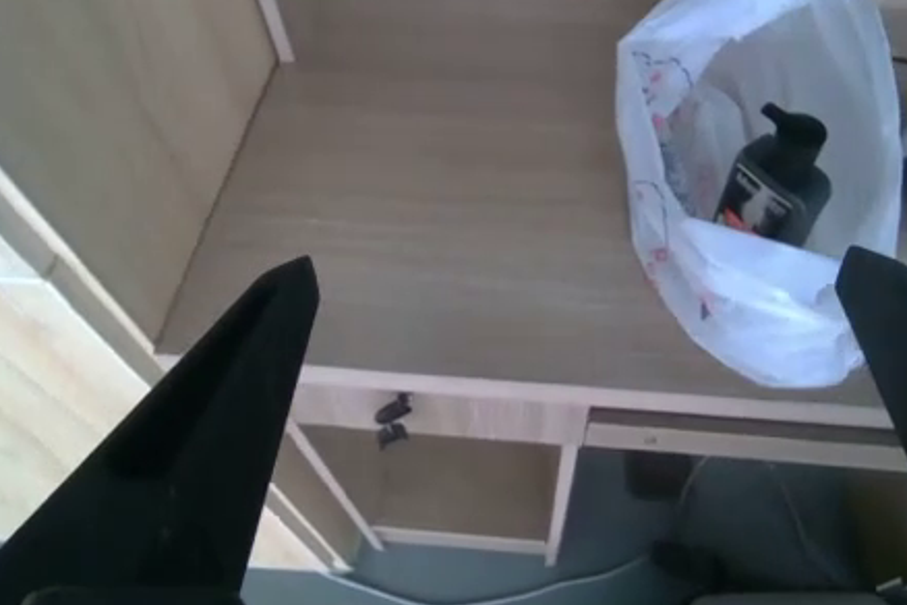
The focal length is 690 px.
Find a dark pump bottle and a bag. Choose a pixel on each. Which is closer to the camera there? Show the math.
Dark pump bottle: at (775, 191), depth ≈ 46.5 cm
Bag: at (763, 34), depth ≈ 61.0 cm
Comparison: 46.5 < 61.0
Answer: dark pump bottle
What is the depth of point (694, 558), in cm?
111.3
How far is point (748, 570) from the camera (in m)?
1.103
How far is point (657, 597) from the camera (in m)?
1.082
